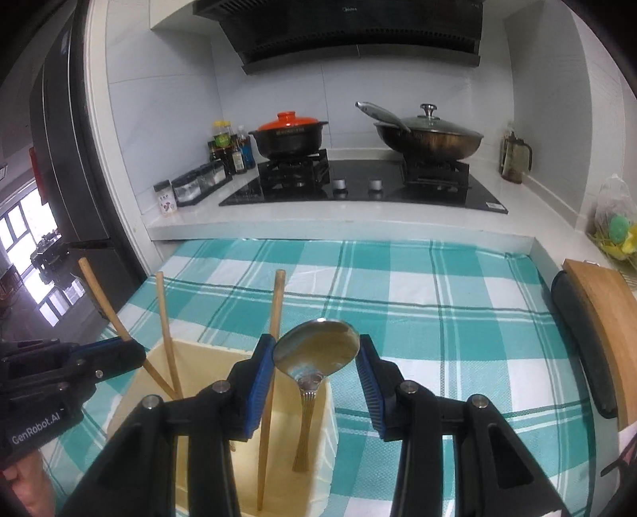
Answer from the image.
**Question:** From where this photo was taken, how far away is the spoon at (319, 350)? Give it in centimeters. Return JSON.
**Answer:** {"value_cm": 11.0}

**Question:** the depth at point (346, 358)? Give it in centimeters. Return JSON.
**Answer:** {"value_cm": 11.1}

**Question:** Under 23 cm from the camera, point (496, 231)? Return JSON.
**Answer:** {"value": false}

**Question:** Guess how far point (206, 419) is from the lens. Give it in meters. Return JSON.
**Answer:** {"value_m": 0.061}

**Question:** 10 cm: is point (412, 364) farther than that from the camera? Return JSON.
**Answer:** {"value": true}

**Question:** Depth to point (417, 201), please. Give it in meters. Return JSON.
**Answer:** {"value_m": 0.494}

